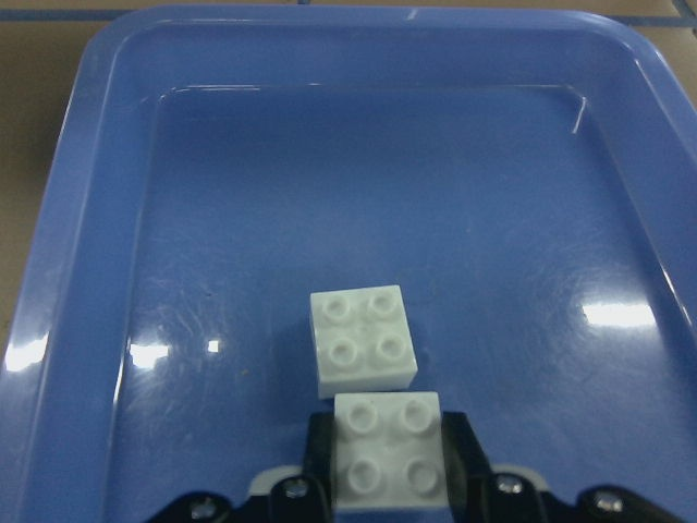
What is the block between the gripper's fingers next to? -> It is next to another white block with four round studs.
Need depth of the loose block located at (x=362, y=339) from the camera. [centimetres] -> 16.8
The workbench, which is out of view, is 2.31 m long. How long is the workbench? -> The workbench is 2.31 m long.
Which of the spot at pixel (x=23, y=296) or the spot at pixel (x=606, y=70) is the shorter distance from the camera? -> spot at pixel (x=23, y=296)
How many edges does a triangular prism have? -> A triangular prism has nine edges.
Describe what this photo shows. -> A black gripper holds a white toy brick over a shiny blue tray. A second white brick with studs on top sits just beyond it, and bright lights reflect off the plastic. Part of a tan surface with dark lines shows around the tray.
